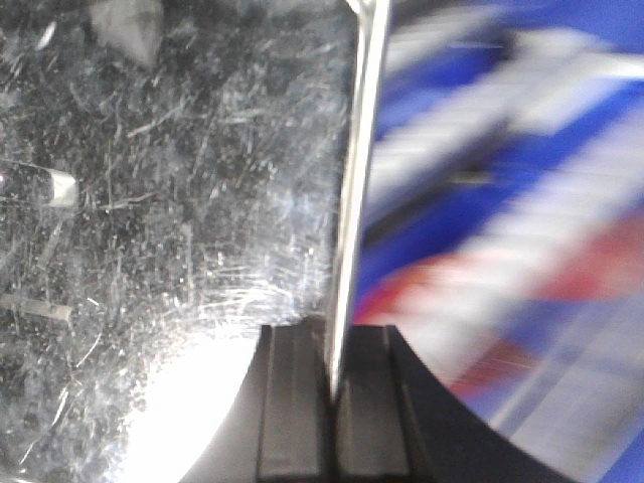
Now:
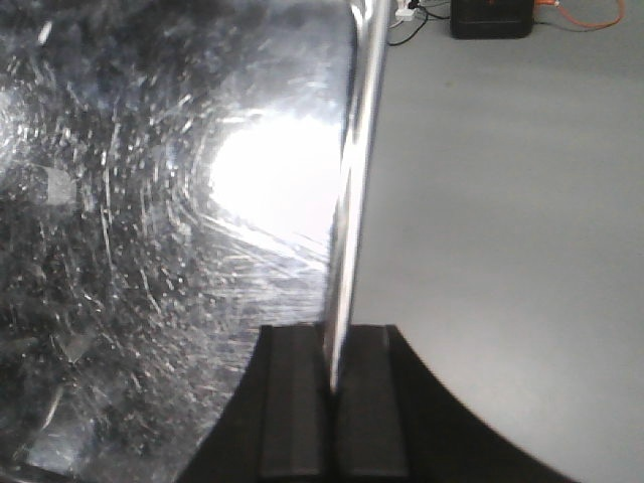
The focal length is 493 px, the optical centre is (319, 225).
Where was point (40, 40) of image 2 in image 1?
[43, 42]
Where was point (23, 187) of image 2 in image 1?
[26, 188]
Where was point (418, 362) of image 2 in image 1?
on the gripper
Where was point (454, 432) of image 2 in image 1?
on the gripper
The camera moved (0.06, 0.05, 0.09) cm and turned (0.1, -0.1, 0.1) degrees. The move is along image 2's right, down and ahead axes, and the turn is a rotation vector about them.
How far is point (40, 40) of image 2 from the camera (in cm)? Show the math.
Same point in image 1: (43, 42)
Lens distortion: small
With the camera's turn undone = (43, 42) rotated by (-0.1, 0.1, -0.1) degrees = (44, 44)
Disparity in x = 44 - 40 = 4 px, too small to triangulate
Estimated depth ≈ 21.3 cm
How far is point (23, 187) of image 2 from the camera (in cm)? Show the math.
Same point in image 1: (26, 188)
Lens distortion: small
With the camera's turn undone = (26, 188) rotated by (-0.1, 0.1, -0.1) degrees = (27, 189)
Disparity in x = 27 - 23 = 4 px, too small to triangulate
Estimated depth ≈ 21.3 cm
